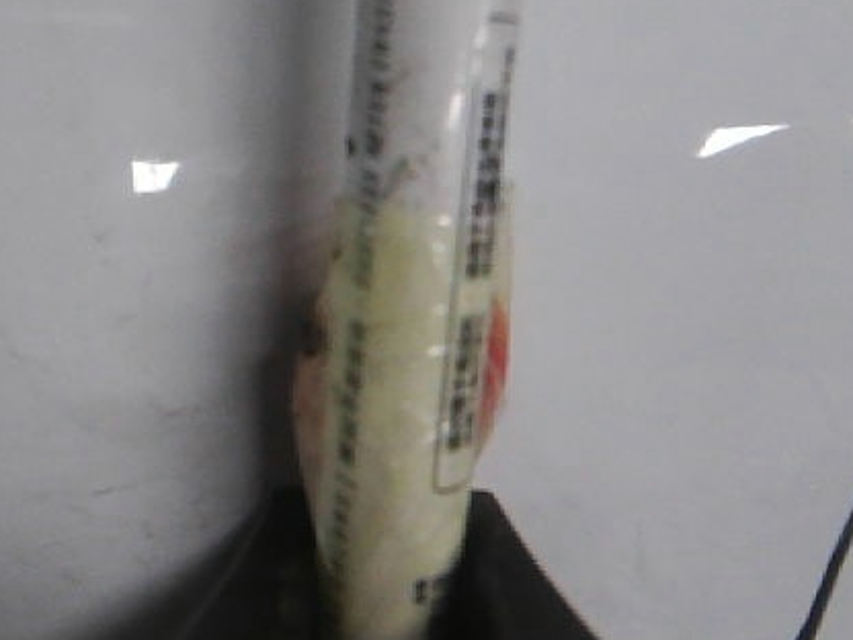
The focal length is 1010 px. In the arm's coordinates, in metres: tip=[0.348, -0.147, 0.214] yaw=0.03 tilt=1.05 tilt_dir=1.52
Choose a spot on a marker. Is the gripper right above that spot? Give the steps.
Marker: pixel (415, 236)
Going straight down, the gripper lands at: (381, 564)
Error right in the image ~ -0.006 m (as if seen from straight overhead; perspective puts the point's pixel right of the landing spot)
Error up in the image ~ 0.005 m
Image right, in the arm's axes = (cos(yaw), sin(yaw)) = (cos(0.03), sin(0.03)) = (1.000, 0.030)
Image up, in the arm's axes = (-sin(yaw), cos(yaw)) = (-0.030, 1.000)
Move = error right * image right + error up * image up = -0.006 * (1.000, 0.030) + 0.005 * (-0.030, 1.000) = (-0.006, 0.005) m
New position = tip + move = (0.348, -0.147) + (-0.006, 0.005) = (0.342, -0.142) m
Distance to move = sqrt((-0.006)**2 + 0.005**2) = 0.008 m
Lined up (within 0.02 m)? 0.008 < 0.02, so yes
